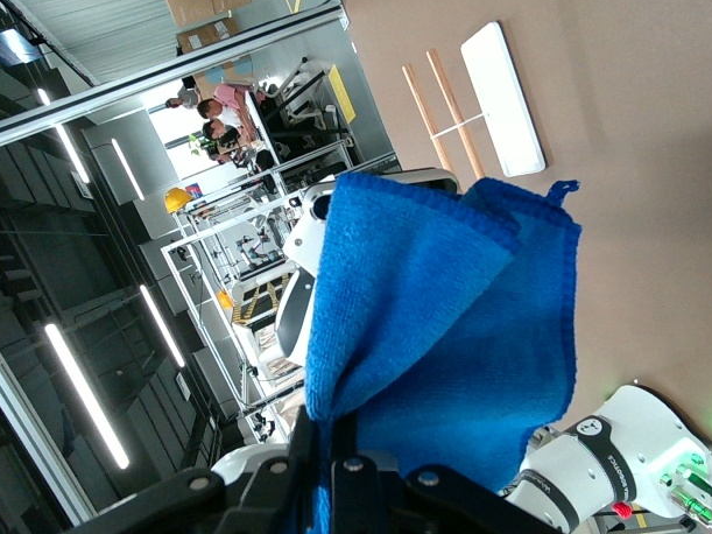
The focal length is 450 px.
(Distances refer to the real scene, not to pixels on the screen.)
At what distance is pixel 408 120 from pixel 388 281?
3.300 ft

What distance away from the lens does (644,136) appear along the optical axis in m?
0.521

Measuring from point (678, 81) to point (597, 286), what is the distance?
33.3 cm

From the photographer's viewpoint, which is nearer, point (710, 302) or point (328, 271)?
point (328, 271)

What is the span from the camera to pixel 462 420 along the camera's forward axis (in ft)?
0.522

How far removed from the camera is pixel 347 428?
0.463ft

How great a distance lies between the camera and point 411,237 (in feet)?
0.474

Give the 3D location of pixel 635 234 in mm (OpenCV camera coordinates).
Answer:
(371, -43, 593)

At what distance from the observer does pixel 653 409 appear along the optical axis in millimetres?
657

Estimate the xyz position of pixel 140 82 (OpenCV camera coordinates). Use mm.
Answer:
(-509, -436, 1054)

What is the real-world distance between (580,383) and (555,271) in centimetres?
81.0

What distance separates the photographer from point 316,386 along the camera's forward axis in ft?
0.469

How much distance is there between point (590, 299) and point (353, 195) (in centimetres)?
70.4

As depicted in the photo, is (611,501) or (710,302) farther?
(611,501)

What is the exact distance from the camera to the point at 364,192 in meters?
0.144

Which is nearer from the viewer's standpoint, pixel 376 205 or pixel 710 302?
pixel 376 205

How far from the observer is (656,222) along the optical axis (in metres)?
0.554
